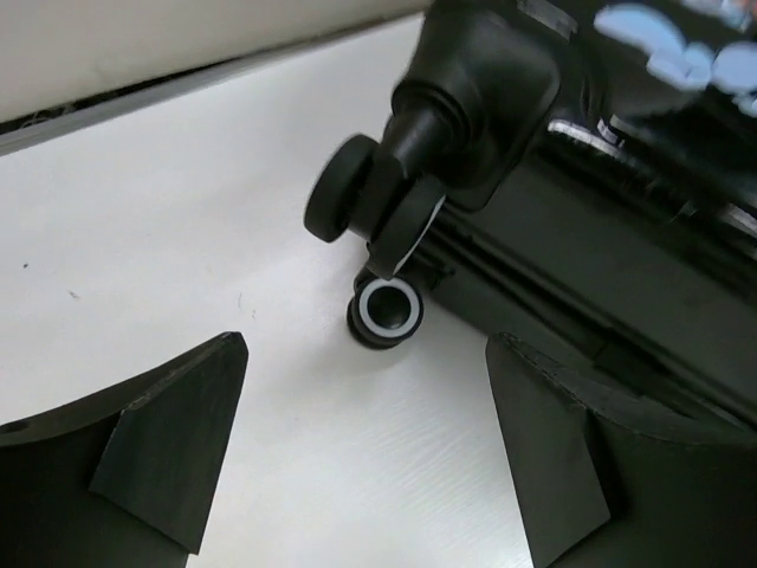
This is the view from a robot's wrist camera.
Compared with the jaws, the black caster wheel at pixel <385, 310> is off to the right.
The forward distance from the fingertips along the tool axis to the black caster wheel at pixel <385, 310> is 13 cm.
